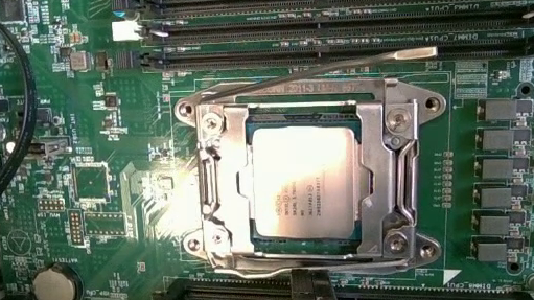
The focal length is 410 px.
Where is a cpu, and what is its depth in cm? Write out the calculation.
Position in the image: (302, 181)
Endpoints: (309, 127), (309, 238)
Apparent size = 238 - 127 = 111 px
True size ~ 4.2 cm
Depth = focal length * true size / apparent size = 410 * 4.2 / 111 = 15.5 cm
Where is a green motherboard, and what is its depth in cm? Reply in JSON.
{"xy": [82, 188], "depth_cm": 17.7}
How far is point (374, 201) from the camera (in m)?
0.151
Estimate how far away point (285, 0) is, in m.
0.149
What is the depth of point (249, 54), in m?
0.154
